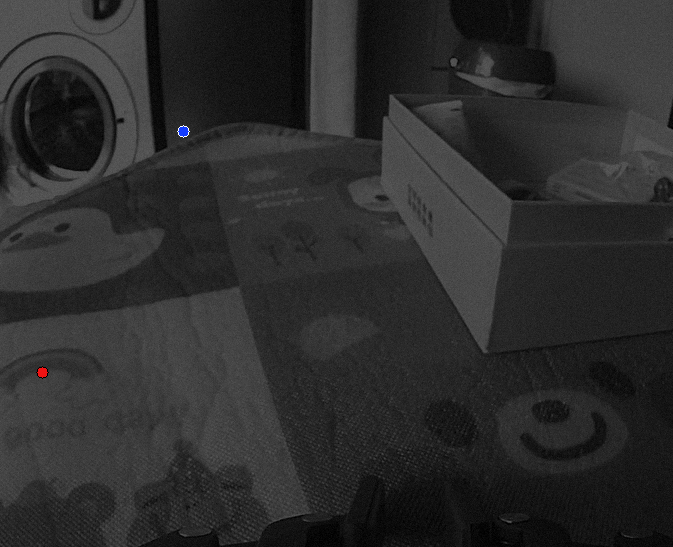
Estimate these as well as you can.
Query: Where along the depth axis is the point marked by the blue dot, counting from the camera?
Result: The depth is 130.4 cm.
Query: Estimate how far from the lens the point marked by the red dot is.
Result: Somewhere near 22.0 cm.
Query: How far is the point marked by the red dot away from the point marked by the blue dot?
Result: Roughly 117.7 cm in a straight line.
